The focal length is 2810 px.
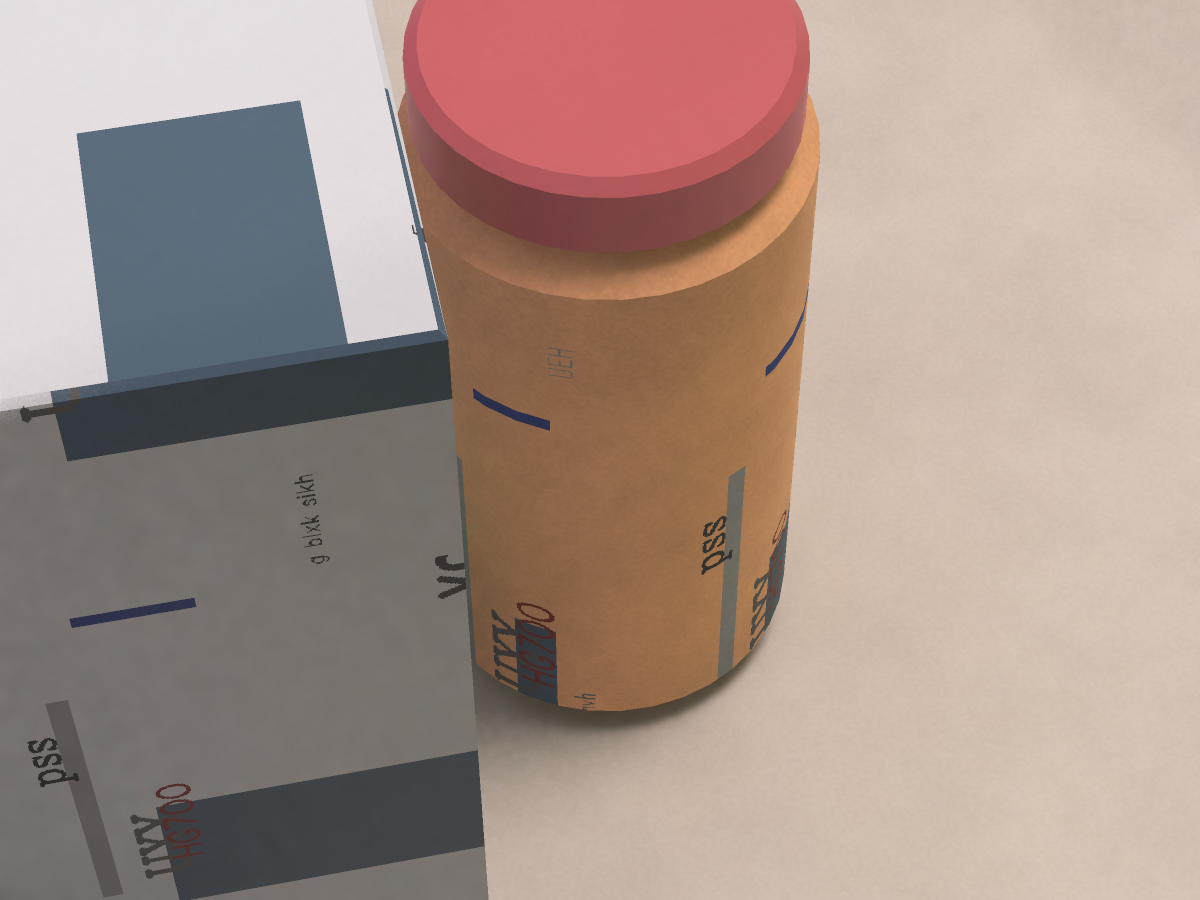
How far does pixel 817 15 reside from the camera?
1.902 feet

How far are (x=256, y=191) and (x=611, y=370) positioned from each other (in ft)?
0.408

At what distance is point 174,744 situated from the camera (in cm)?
31.6

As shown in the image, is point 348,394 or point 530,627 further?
point 530,627

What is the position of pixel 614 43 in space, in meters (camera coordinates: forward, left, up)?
(0.388, -0.002, 0.056)

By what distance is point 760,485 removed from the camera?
0.440 m

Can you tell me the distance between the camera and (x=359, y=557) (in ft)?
0.967

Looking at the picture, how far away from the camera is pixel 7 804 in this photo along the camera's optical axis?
319mm

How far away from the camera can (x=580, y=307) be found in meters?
0.388

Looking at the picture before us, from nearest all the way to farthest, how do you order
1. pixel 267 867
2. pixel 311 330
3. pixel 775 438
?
pixel 311 330
pixel 267 867
pixel 775 438

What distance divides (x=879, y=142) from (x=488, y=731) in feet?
0.509

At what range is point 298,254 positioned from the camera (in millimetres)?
275

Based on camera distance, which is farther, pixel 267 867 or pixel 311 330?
pixel 267 867

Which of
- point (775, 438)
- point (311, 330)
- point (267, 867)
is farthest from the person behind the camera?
point (775, 438)

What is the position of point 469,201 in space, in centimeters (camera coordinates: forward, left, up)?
(38.5, 1.8, 3.4)

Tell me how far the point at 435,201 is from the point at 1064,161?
0.652ft

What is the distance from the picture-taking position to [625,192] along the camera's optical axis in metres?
0.373

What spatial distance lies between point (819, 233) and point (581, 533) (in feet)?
0.437

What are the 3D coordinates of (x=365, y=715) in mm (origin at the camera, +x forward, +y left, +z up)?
(319, 27, -30)

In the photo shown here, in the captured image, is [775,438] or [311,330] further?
[775,438]

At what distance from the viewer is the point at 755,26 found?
390mm

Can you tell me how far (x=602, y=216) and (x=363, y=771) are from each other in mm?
88

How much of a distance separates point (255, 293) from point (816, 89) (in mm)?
310
